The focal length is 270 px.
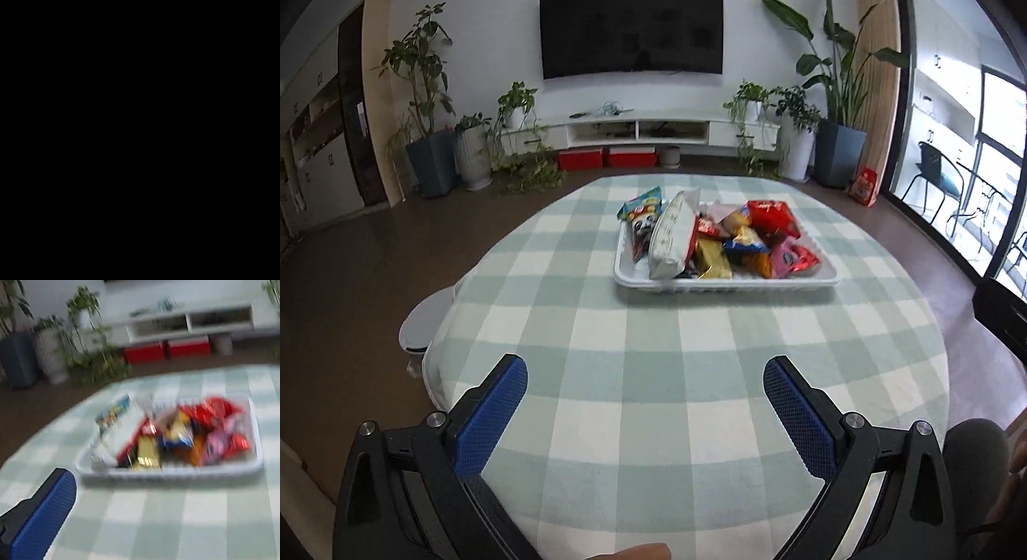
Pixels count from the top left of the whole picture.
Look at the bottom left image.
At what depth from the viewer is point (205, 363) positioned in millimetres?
2020

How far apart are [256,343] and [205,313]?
0.54 m

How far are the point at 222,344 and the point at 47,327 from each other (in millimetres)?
1516

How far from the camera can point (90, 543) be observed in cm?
30.3

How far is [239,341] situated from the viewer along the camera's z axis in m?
2.25

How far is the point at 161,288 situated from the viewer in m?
2.11

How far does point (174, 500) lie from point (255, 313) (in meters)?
1.89

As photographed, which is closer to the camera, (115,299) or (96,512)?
(96,512)

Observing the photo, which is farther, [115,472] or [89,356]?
[89,356]

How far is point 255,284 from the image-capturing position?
6.316 feet

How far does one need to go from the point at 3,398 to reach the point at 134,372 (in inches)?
54.47

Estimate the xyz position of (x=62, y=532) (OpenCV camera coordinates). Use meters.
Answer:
(-0.106, 0.149, 0.327)

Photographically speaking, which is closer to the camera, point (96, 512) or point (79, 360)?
point (96, 512)

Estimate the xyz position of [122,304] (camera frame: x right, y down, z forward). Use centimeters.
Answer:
(-18.2, -100.7, 222.6)

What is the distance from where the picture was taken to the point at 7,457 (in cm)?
154.2

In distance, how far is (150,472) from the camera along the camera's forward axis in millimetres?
351

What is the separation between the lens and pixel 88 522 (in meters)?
0.34
